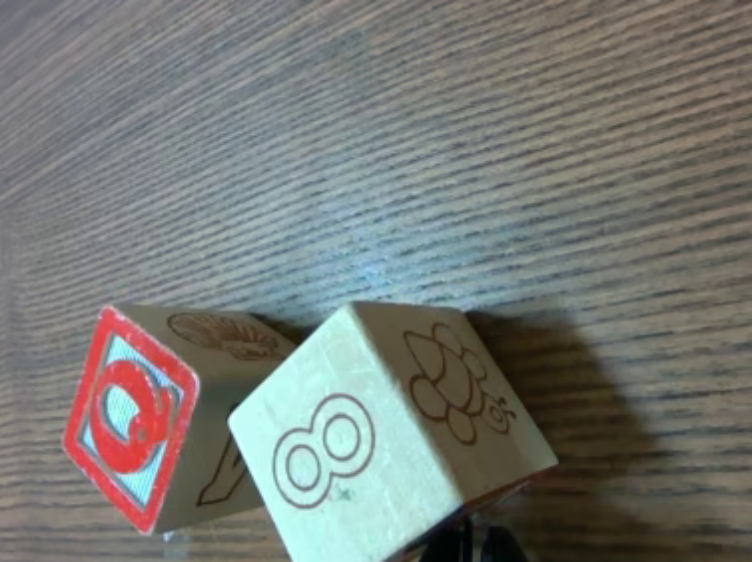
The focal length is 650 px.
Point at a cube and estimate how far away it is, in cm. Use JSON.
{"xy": [389, 439], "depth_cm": 8.1}
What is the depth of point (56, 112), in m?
0.177
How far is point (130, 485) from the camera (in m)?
0.105
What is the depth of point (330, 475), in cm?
8.5
